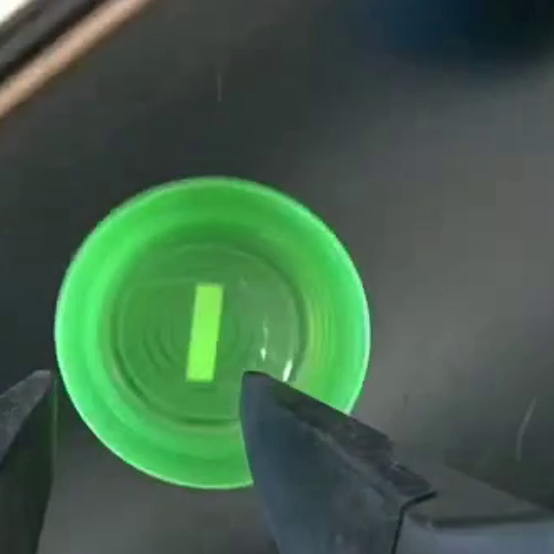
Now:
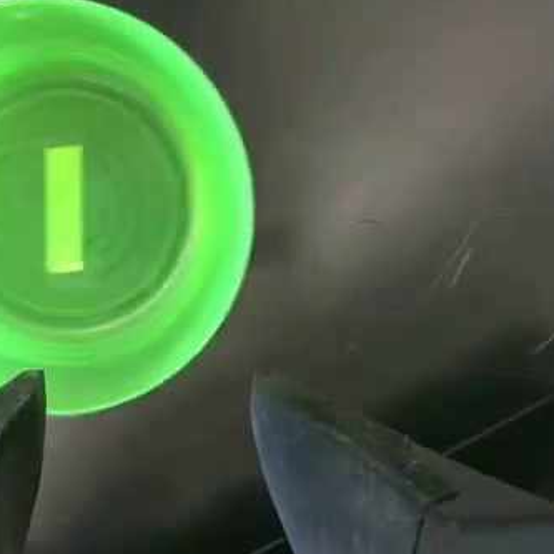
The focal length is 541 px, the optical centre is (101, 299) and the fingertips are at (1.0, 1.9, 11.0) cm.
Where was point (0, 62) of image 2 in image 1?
[182, 219]
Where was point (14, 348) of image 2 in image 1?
[149, 433]
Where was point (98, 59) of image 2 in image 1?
[258, 227]
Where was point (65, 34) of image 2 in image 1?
[241, 208]
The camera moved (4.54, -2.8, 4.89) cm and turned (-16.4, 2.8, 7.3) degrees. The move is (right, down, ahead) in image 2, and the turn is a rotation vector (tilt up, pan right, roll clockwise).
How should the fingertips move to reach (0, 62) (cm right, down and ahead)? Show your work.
Same point in image 1: (182, 219)
Lens distortion: small
Without the rotation = (182, 219) rotated by (16.4, -2.8, -7.3) degrees = (139, 41)
Disparity in x = 139 - 0 = 139 px
Pixels from centre = 139 - 101 = 38 px
Depth = (focal length × move right - pixels from centre × move ahead) / disparity = (541 × 4.54 - 38 × 4.89) / 139 = (2456.14 - 185.82) / 139 = 2270.32 / 139 = 16.3 cm
Right of the camera = (x - centre x) × depth / focal length = (0 - 101) × 16.3 / 541 = -3.0 cm
Down from the camera = (y - centre y) × depth / focal length = (62 - 299) × 16.3 / 541 = -7.1 cm
Offset = (right, down, depth) - fingertips = (-3.0, -7.1, 16.3) - (1.0, 1.9, 11.0) = (-4.0, -9.0, 5.3) cm
Between the fingers? no
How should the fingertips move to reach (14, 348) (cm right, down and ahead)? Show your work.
Same point in image 1: (149, 433)
Lens distortion: small
Without the rotation = (149, 433) rotated by (16.4, -2.8, -7.3) degrees = (128, 270)
Disparity in x = 128 - 14 = 114 px
Pixels from centre = 128 - 101 = 27 px
Depth = (focal length × move right - pixels from centre × move ahead) / disparity = (541 × 4.54 - 27 × 4.89) / 114 = (2456.14 - 132.03) / 114 = 2324.11 / 114 = 20.4 cm
Right of the camera = (x - centre x) × depth / focal length = (14 - 101) × 20.4 / 541 = -3.3 cm
Down from the camera = (y - centre y) × depth / focal length = (348 - 299) × 20.4 / 541 = 1.8 cm
Offset = (right, down, depth) - fingertips = (-3.3, 1.8, 20.4) - (1.0, 1.9, 11.0) = (-4.3, -0.1, 9.4) cm
Between the fingers? no
